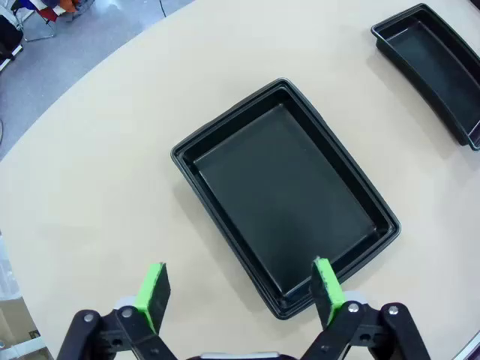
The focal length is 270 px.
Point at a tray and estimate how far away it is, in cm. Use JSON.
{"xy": [286, 194], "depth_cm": 26.2}
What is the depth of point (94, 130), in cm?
30.4
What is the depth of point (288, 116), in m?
0.274
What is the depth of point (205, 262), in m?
0.260
